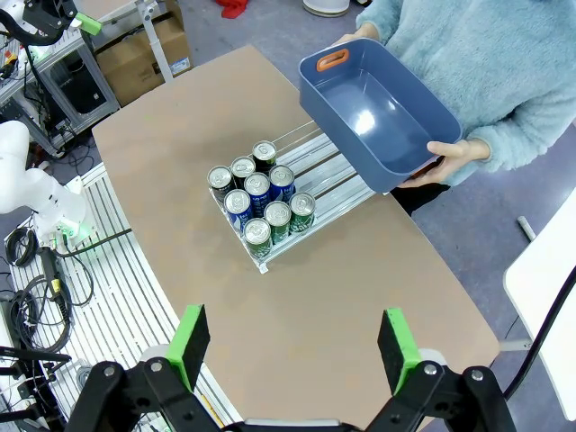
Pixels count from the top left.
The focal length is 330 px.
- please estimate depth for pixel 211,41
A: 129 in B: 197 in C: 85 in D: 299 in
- C
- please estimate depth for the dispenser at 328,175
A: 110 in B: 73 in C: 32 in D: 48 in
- C
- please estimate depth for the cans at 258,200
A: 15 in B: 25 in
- B
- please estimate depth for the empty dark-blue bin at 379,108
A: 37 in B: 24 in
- B
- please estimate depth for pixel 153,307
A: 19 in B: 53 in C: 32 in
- C
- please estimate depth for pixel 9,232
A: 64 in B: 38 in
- A
